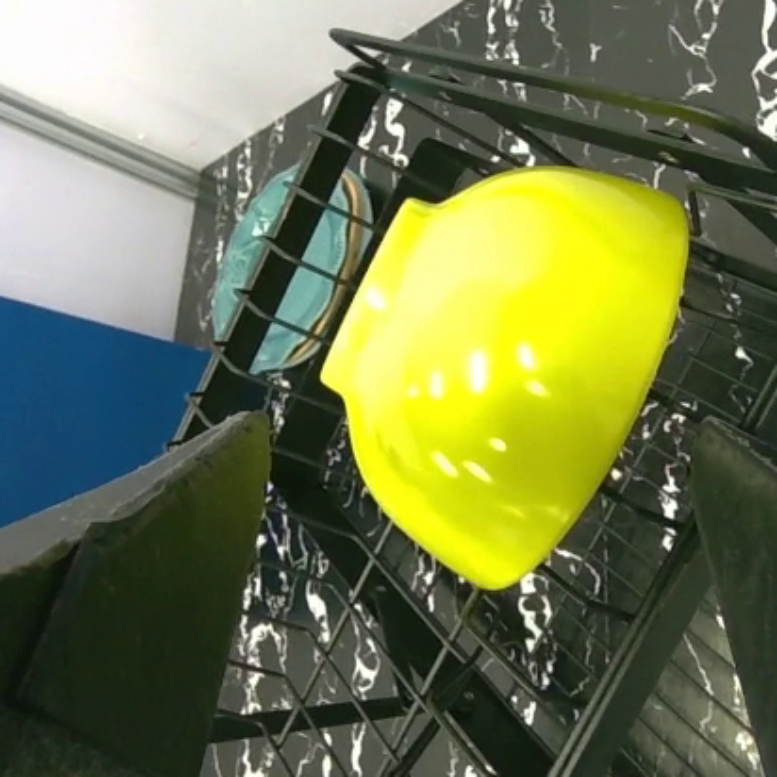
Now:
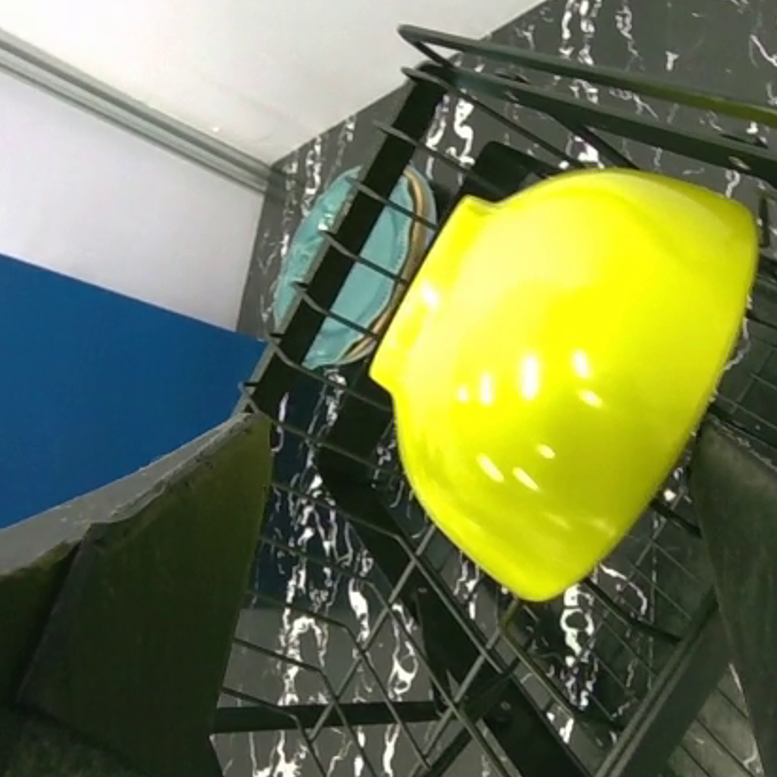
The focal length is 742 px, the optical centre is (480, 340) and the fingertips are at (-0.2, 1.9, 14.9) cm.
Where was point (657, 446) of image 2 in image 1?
[604, 432]
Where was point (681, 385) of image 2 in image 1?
[625, 372]
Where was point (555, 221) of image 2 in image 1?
[497, 221]
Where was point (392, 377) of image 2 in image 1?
[344, 379]
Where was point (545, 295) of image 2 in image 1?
[492, 293]
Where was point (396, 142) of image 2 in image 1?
[332, 145]
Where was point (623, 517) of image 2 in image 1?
[575, 502]
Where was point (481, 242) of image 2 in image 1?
[424, 243]
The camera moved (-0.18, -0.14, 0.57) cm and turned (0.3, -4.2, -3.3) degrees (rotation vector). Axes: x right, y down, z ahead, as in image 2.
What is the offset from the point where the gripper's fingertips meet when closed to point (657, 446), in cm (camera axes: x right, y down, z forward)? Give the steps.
In image 1: (604, 432)
Lens distortion: small
Without the rotation = (604, 432) rotated by (-0.3, 4.2, 3.3) degrees = (655, 446)
Disparity in x = 655 − 657 = -2 px, too small to triangulate
Depth ≈ 13.8 cm
Right of the camera = (x − centre x) × depth ÷ focal length = (657 − 480) × 13.8 ÷ 742 = 3.3 cm
Down from the camera = (y − centre y) × depth ÷ focal length = (446 − 340) × 13.8 ÷ 742 = 2.0 cm
From the fingertips = (right, down, depth) − fingertips = (3.3, 2.0, 13.8) − (-0.2, 1.9, 14.9) = (3.5, 0.1, -1.1) cm
Would closing now pinch that exact spot? maybe
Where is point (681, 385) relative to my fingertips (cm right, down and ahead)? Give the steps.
In image 1: (625, 372)
Lens distortion: small
Without the rotation = (625, 372) rotated by (-0.3, 4.2, 3.3) degrees = (680, 387)
Disparity in y = 387 − 385 = 2 px, too small to triangulate
Depth ≈ 13.8 cm
Right of the camera = (x − centre x) × depth ÷ focal length = (681 − 480) × 13.8 ÷ 742 = 3.7 cm
Down from the camera = (y − centre y) × depth ÷ focal length = (385 − 340) × 13.8 ÷ 742 = 0.8 cm
From the fingertips = (right, down, depth) − fingertips = (3.7, 0.8, 13.8) − (-0.2, 1.9, 14.9) = (3.9, -1.1, -1.1) cm
Would closing now pinch that exact spot? maybe
